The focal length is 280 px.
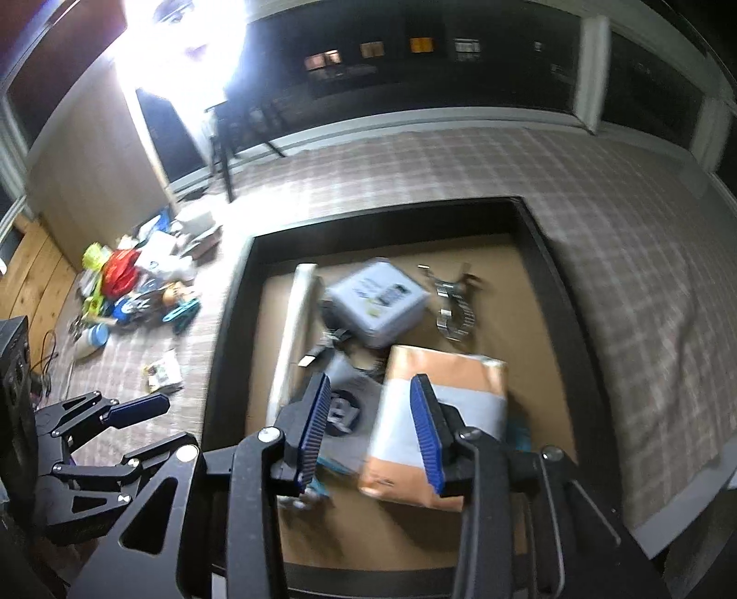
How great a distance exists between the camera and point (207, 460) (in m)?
0.064

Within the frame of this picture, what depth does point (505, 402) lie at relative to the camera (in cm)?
16.7

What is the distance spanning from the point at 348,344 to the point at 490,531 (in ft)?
0.709

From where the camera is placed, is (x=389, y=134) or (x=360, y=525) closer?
(x=360, y=525)

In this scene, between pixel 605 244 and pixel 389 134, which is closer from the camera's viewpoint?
pixel 605 244

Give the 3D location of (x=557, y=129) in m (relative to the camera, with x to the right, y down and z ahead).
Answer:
(0.421, -0.399, 0.436)

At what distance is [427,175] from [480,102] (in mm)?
303

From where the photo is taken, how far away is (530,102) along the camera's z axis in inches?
17.43

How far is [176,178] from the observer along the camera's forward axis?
549mm

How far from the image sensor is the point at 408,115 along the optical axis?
1.583 feet

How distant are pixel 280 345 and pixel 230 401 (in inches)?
3.01

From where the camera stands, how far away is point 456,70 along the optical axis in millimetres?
405

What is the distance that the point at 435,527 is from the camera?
163mm

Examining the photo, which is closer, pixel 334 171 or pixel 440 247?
pixel 440 247

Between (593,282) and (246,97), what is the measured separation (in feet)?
2.189

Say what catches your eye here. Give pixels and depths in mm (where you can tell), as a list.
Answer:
- orange parcel (461, 383): 175 mm
- long white roll (295, 332): 252 mm
- metal watch band (454, 300)
- table leg (224, 161): 407 mm
- black-rimmed tray (231, 323): 247 mm
- grey box (378, 300): 238 mm

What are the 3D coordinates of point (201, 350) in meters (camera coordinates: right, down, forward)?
(-0.197, 0.051, 0.289)

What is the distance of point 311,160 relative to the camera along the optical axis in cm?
46.8
